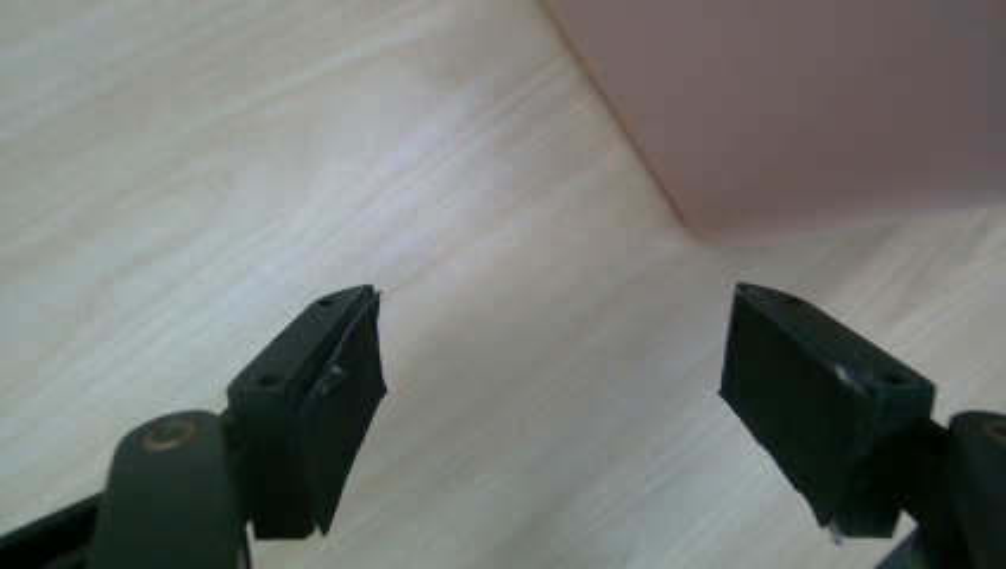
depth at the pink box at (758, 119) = 5.2 in
